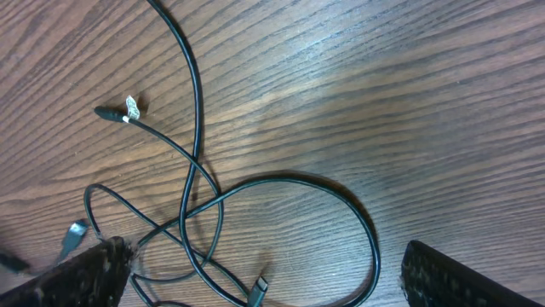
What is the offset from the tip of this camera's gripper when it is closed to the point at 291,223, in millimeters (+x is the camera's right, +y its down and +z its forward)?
(16, 18, 111)

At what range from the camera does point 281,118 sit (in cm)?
18.4

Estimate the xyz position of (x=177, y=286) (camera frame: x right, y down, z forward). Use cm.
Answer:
(-8.6, 12.5, 25.6)

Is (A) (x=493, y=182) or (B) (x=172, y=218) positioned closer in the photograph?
(A) (x=493, y=182)

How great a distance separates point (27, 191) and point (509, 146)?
397mm

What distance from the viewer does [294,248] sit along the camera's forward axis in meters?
0.211

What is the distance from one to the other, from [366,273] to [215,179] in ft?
0.432

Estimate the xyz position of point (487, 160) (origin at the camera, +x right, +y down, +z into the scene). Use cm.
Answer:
(12.7, 0.5, 16.0)

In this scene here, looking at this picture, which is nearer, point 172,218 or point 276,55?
point 276,55

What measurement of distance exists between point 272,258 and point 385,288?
8.6 centimetres

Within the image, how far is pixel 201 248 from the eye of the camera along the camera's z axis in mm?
235

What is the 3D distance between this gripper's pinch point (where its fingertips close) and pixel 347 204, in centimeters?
10.7

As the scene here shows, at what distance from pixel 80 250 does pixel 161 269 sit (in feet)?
0.311

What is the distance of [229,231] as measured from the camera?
0.222m

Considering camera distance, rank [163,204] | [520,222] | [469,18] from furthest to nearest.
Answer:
[163,204], [520,222], [469,18]

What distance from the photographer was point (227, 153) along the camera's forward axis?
0.202 m

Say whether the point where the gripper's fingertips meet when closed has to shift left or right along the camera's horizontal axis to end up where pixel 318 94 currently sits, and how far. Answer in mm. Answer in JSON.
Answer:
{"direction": "right", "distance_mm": 30}

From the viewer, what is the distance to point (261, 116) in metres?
0.187

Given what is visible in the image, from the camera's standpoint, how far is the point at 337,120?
17.5 centimetres

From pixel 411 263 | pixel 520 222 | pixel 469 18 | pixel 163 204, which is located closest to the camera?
pixel 411 263

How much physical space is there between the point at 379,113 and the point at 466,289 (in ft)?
0.386

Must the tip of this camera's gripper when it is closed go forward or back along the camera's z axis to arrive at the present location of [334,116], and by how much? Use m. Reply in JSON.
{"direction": "forward", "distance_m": 0.080}

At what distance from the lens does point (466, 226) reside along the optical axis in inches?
6.82

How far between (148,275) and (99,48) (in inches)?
8.03

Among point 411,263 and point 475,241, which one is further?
point 475,241

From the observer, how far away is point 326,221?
0.197 meters

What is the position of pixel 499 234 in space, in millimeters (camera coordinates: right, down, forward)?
(142, 51, 170)
